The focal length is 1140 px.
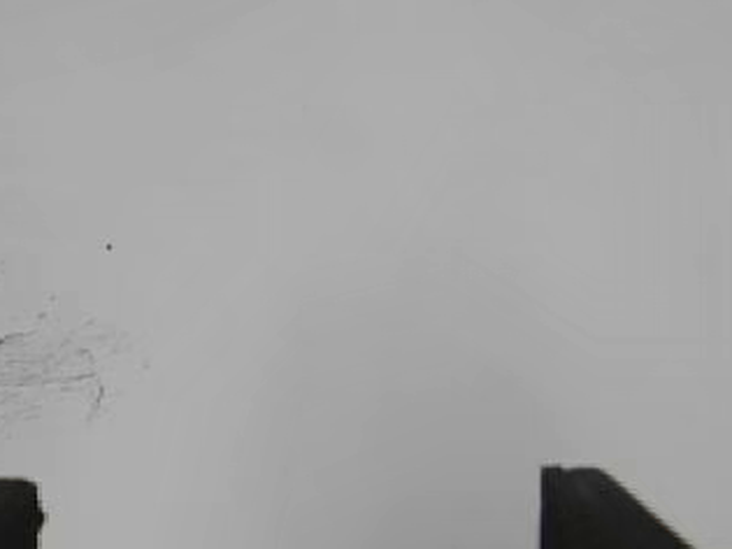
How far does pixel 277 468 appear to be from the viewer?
38.1 centimetres

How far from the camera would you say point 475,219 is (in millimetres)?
454

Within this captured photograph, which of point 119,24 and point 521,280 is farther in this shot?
point 119,24

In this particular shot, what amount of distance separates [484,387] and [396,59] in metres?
0.169

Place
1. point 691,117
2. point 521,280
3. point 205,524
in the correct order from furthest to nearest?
point 691,117 > point 521,280 > point 205,524

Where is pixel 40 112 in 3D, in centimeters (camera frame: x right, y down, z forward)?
(-13.5, -6.7, 47.1)

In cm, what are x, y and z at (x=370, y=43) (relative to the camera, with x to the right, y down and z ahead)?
(0.2, -10.2, 51.1)

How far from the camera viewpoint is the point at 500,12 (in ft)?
1.736

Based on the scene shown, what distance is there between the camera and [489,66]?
507 millimetres

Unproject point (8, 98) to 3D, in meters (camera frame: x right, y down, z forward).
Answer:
(-0.150, -0.073, 0.476)

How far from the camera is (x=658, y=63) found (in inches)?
20.33

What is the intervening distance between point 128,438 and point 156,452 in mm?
11

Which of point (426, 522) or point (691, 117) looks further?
point (691, 117)

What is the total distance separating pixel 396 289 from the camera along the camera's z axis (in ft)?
1.412

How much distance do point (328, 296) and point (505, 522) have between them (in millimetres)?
107

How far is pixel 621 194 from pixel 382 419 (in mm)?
146

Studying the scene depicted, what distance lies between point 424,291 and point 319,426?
0.071 m

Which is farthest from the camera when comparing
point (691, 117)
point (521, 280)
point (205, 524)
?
point (691, 117)

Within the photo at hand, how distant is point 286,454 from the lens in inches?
15.14

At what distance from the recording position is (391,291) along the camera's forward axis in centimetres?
43.0

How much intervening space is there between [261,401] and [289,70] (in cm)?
16.6

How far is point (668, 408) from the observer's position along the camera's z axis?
408mm

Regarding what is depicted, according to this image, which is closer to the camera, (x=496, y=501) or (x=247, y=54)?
(x=496, y=501)
